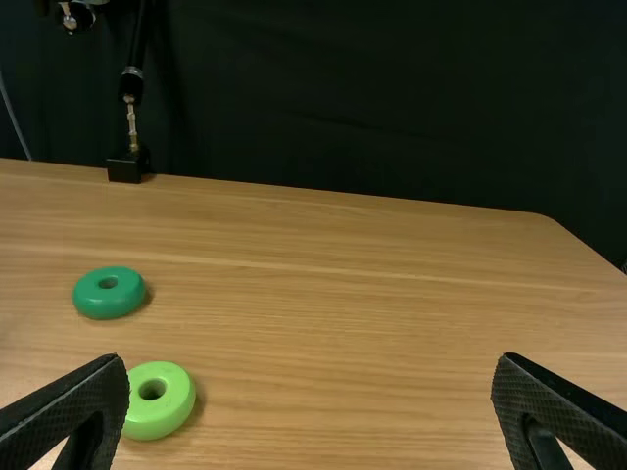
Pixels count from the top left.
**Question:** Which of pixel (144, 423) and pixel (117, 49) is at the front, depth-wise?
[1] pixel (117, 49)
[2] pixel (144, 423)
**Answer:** 2

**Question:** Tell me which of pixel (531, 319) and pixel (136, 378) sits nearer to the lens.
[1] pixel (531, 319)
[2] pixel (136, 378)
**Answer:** 2

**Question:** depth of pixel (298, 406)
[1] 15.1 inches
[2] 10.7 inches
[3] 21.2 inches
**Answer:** 2

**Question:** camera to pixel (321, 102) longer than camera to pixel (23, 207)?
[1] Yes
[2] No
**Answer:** 1

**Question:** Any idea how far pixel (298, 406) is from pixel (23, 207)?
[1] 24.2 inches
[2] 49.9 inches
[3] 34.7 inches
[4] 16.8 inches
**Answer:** 4

